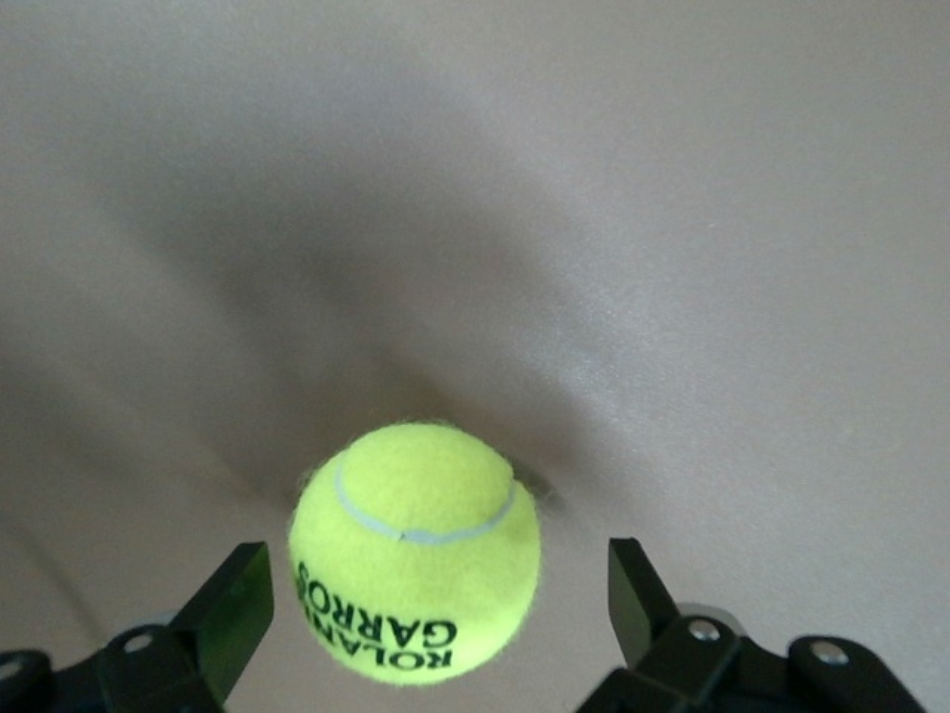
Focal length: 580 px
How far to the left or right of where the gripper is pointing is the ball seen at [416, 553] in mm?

left by 3 mm

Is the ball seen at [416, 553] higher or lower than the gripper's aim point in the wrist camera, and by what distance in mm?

up by 22 mm

